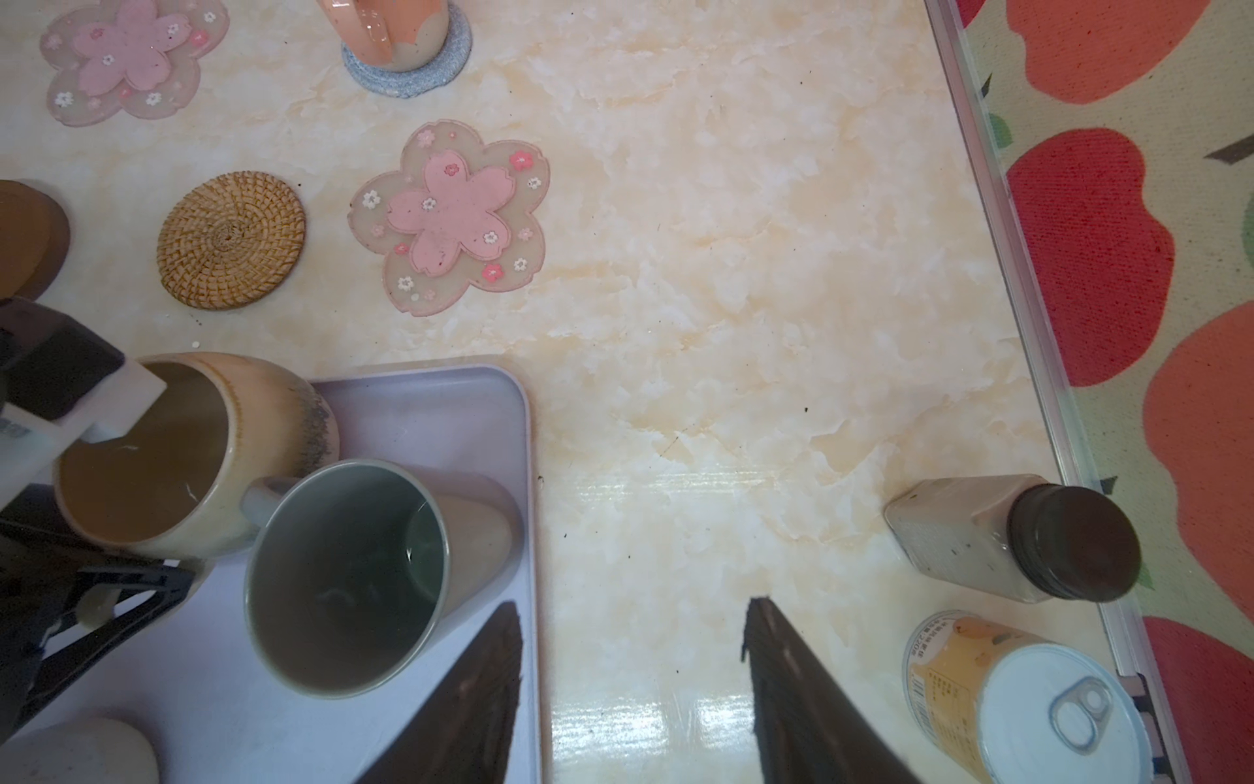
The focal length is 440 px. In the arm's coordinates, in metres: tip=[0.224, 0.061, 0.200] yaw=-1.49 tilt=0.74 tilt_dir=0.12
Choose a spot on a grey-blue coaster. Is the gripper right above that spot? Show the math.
Grey-blue coaster: pixel (411, 83)
Spot straight below the gripper: (639, 547)
Gap right in the picture ≈ -0.185 m
Gap up in the picture ≈ 0.337 m
Picture right, in the arm's axes = (cos(yaw), sin(yaw)) = (cos(-1.49), sin(-1.49)) = (0.081, -0.997)
Picture up, in the arm's axes = (-sin(yaw), cos(yaw)) = (0.997, 0.081)
Move = gap right * picture right + gap up * picture up = -0.185 * (0.081, -0.997) + 0.337 * (0.997, 0.081) = (0.321, 0.212) m
New position = tip + move = (0.224, 0.061) + (0.321, 0.212) = (0.545, 0.273) m
Distance to move = sqrt(0.321^2 + 0.212^2) = 0.385 m
Lined up (within 0.02 m)? 0.385 >= 0.02, so no
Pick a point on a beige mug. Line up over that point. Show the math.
Beige mug: pixel (394, 34)
Spot straight below the gripper: (639, 547)
Gap right in the picture ≈ -0.178 m
Gap up in the picture ≈ 0.336 m
Picture right, in the arm's axes = (cos(yaw), sin(yaw)) = (cos(-1.49), sin(-1.49)) = (0.081, -0.997)
Picture up, in the arm's axes = (-sin(yaw), cos(yaw)) = (0.997, 0.081)
Move = gap right * picture right + gap up * picture up = -0.178 * (0.081, -0.997) + 0.336 * (0.997, 0.081) = (0.321, 0.205) m
New position = tip + move = (0.224, 0.061) + (0.321, 0.205) = (0.545, 0.266) m
Distance to move = sqrt(0.321^2 + 0.205^2) = 0.381 m
Lined up before the move (within 0.02 m)? 0.381 >= 0.02, so no
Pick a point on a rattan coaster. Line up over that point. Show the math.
Rattan coaster: pixel (232, 232)
Spot straight below the gripper: (639, 547)
Gap right in the picture ≈ -0.304 m
Gap up in the picture ≈ 0.209 m
Picture right, in the arm's axes = (cos(yaw), sin(yaw)) = (cos(-1.49), sin(-1.49)) = (0.081, -0.997)
Picture up, in the arm's axes = (-sin(yaw), cos(yaw)) = (0.997, 0.081)
Move = gap right * picture right + gap up * picture up = -0.304 * (0.081, -0.997) + 0.209 * (0.997, 0.081) = (0.184, 0.320) m
New position = tip + move = (0.224, 0.061) + (0.184, 0.320) = (0.408, 0.381) m
Distance to move = sqrt(0.184^2 + 0.320^2) = 0.369 m
Lined up before the move (within 0.02 m)? 0.369 >= 0.02, so no
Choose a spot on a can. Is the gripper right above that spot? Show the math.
Can: pixel (1029, 714)
Spot straight below the gripper: (639, 547)
Gap right in the picture ≈ 0.179 m
Gap up in the picture ≈ -0.063 m
Picture right, in the arm's axes = (cos(yaw), sin(yaw)) = (cos(-1.49), sin(-1.49)) = (0.081, -0.997)
Picture up, in the arm's axes = (-sin(yaw), cos(yaw)) = (0.997, 0.081)
Move = gap right * picture right + gap up * picture up = 0.179 * (0.081, -0.997) + (-0.063) * (0.997, 0.081) = (-0.048, -0.184) m
New position = tip + move = (0.224, 0.061) + (-0.048, -0.184) = (0.176, -0.123) m
Distance to move = sqrt((-0.048)^2 + (-0.184)^2) = 0.190 m
Lined up (within 0.02 m)? 0.190 >= 0.02, so no
